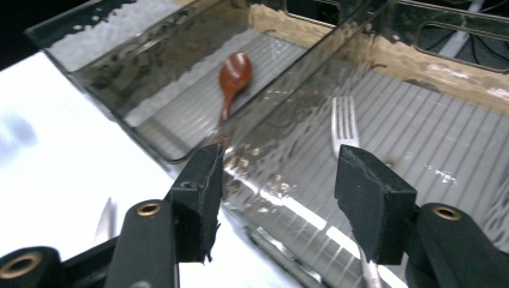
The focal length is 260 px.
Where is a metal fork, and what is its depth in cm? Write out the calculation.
Position in the image: (347, 127)
Edge pixels: (332, 128), (355, 124)
Apparent size = √((355 - 332)² + (128 - 124)²) = 23 px
Actual size ≈ 2.2 cm
Depth = focal length × actual size / apparent size = 260 × 2.2 / 23 = 24.9 cm
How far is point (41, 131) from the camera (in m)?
0.33
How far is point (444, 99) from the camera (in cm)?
26.5
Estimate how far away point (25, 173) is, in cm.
29.2
